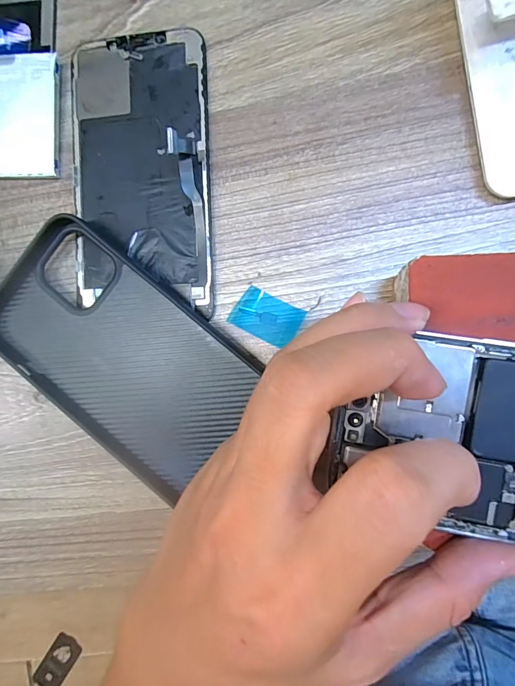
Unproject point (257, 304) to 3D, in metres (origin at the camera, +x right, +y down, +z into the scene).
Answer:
(0.000, -0.020, 0.202)

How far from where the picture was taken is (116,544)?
0.21 m

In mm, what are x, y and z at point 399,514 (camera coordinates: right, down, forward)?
(33, 40, 93)

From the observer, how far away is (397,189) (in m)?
0.19

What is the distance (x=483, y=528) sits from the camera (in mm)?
145

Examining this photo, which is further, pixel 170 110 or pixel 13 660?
pixel 13 660

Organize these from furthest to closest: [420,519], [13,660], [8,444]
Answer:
[13,660] → [8,444] → [420,519]

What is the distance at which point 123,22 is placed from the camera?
0.700ft

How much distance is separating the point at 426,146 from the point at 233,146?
0.315ft

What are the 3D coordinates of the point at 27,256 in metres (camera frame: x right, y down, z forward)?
(-0.117, -0.044, 0.201)

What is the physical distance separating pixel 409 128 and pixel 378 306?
114mm

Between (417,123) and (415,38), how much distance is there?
0.138 feet

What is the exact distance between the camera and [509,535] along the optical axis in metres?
0.14

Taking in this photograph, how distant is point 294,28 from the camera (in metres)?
0.20

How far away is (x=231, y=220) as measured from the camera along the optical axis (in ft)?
0.67

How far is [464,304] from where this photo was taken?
0.498 feet

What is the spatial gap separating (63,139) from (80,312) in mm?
96

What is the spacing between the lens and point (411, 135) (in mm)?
194

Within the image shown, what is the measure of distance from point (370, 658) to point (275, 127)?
0.752 ft

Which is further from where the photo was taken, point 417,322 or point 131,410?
point 131,410

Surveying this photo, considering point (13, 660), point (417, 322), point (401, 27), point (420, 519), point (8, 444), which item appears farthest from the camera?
point (13, 660)

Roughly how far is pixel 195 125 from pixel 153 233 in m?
0.06

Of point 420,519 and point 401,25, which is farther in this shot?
point 401,25
